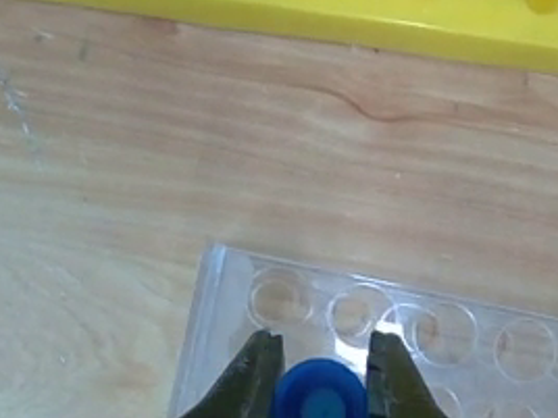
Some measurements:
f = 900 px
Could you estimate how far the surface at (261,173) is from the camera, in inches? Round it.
About 9 inches.
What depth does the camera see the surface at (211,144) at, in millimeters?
About 233 millimeters.
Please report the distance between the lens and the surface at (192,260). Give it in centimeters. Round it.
About 23 centimeters.
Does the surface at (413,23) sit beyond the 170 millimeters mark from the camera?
Yes.
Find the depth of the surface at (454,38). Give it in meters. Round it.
About 0.23 meters.
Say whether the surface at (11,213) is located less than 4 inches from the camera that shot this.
No.
